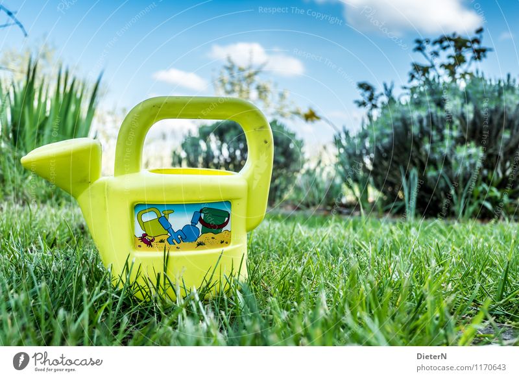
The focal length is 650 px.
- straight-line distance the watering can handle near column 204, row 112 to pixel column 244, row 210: 103 mm
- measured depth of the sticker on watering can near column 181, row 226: 601 mm
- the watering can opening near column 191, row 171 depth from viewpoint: 671 mm
